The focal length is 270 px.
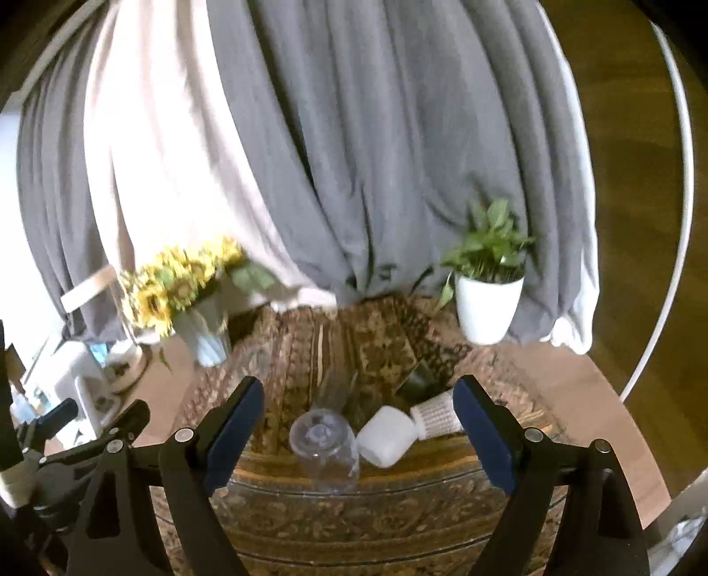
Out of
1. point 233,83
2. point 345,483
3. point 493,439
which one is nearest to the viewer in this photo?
point 493,439

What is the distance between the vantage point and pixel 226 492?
0.962 ft

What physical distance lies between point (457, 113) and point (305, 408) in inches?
23.28

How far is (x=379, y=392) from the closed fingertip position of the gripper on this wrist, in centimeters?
34.8

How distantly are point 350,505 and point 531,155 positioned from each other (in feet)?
1.94

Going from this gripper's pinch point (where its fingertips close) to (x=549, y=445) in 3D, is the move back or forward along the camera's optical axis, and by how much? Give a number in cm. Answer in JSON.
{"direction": "back", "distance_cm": 6.7}

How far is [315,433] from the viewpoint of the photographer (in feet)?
0.86

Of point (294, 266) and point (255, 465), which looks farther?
point (294, 266)

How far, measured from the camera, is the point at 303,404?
44.7 cm

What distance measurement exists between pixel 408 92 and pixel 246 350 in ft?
2.21

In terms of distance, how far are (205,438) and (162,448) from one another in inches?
0.64

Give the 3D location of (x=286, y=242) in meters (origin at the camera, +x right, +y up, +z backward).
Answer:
(-0.174, 0.150, -0.638)

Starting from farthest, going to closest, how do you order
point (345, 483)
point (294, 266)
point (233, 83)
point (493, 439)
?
point (294, 266), point (233, 83), point (345, 483), point (493, 439)

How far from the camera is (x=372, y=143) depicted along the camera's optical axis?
438 mm

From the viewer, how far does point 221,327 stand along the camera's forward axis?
0.54 m

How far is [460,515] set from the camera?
243 millimetres

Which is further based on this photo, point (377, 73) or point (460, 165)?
point (460, 165)

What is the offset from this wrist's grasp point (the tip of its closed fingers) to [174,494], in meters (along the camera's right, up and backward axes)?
(-0.049, -0.013, 0.084)

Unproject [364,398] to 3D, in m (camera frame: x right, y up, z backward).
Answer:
(0.013, -0.162, -0.448)

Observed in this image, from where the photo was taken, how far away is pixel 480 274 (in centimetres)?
46.5

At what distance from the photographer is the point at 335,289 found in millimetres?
676

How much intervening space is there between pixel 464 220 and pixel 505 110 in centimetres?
26.1

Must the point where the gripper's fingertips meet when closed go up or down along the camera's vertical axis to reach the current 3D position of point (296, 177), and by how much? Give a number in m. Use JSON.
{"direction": "up", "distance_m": 0.274}

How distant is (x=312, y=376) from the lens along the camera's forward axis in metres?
0.51

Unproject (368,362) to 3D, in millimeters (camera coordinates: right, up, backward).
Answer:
(23, -115, -527)

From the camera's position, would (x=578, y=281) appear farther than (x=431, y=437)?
Yes
